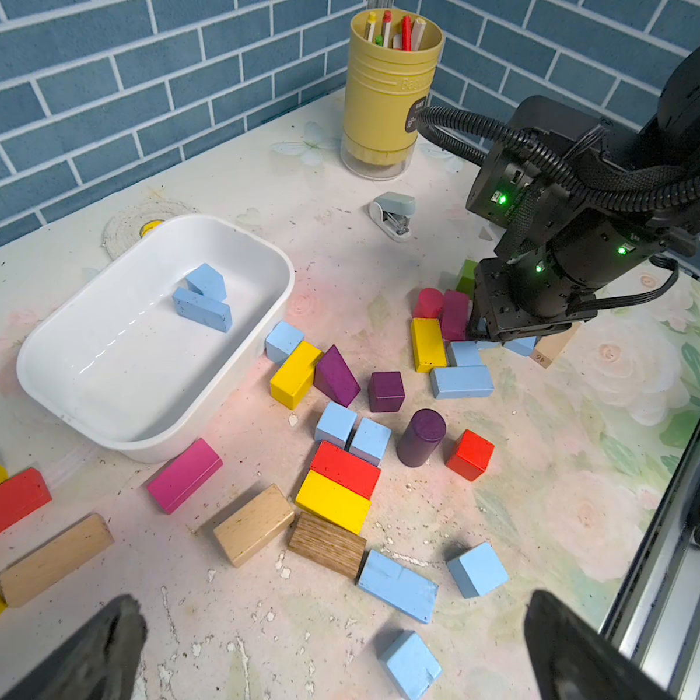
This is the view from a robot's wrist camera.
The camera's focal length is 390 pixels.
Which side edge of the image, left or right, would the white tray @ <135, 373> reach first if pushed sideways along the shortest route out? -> left
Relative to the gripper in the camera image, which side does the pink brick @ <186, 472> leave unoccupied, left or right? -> right
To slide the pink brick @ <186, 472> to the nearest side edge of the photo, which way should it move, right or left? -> left
